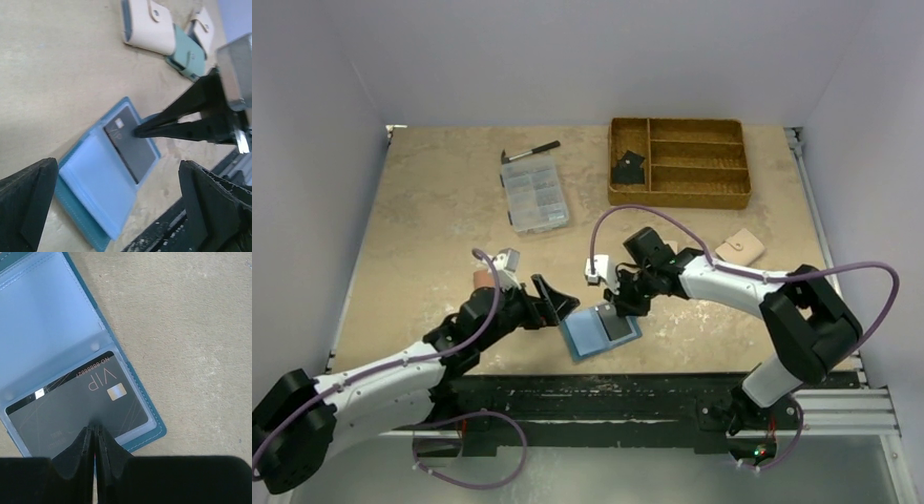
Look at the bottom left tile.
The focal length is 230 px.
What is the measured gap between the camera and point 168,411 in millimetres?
166

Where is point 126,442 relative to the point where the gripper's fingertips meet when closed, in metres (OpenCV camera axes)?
(0.020, 0.007, 0.013)

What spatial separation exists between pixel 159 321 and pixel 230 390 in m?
0.069

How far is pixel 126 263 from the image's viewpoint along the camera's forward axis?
0.153 metres

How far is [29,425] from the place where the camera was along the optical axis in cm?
15.1

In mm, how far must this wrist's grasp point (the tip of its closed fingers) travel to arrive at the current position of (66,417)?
24

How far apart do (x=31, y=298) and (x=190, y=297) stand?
10.3 cm

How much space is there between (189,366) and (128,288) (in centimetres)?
6.8

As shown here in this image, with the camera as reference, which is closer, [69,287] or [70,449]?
[70,449]

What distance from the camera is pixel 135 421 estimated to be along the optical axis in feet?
0.506

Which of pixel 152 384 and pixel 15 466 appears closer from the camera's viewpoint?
pixel 15 466

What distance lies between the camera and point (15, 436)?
153mm

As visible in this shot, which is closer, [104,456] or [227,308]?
[104,456]

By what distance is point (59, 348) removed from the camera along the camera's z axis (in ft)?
0.482

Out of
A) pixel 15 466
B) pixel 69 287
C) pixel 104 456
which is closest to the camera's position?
pixel 15 466

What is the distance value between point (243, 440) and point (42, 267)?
0.584 feet

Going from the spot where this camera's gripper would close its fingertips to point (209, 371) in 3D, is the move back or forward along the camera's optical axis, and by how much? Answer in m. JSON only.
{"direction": "forward", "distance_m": 0.020}

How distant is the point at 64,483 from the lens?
0.040m

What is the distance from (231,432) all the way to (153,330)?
9.0cm

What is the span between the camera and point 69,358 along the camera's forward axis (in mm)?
149

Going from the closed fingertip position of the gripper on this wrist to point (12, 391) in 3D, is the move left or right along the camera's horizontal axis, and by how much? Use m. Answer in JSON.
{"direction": "left", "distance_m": 0.057}

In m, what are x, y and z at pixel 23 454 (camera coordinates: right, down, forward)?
(-0.074, 0.056, 0.156)

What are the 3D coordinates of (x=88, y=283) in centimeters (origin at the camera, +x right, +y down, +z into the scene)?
(-2.6, -6.5, 15.3)

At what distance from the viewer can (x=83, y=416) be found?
0.498 ft

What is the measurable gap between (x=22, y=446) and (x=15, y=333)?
7.9 cm

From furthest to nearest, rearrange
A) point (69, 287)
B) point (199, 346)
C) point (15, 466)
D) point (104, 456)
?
point (199, 346)
point (69, 287)
point (104, 456)
point (15, 466)

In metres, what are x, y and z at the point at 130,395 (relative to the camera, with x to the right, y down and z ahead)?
(0.002, 0.011, 0.152)
